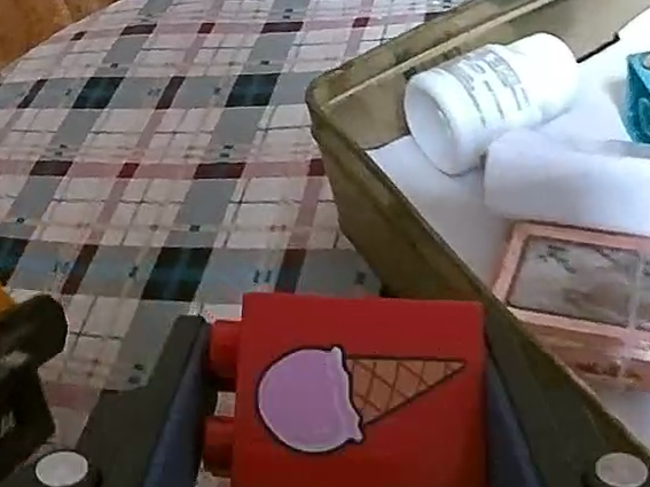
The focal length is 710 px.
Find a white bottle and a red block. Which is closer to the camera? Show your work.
White bottle: pixel (494, 97), depth: about 22.0 cm
Red block: pixel (362, 395), depth: about 9.8 cm
Compare the depths: 9.8 < 22.0
Answer: red block
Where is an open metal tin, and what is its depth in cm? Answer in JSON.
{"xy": [351, 155], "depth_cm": 19.2}
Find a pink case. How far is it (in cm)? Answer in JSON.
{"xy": [632, 309], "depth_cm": 15.8}
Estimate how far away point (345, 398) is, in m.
0.098
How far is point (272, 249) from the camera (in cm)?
24.3
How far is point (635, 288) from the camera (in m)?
0.163
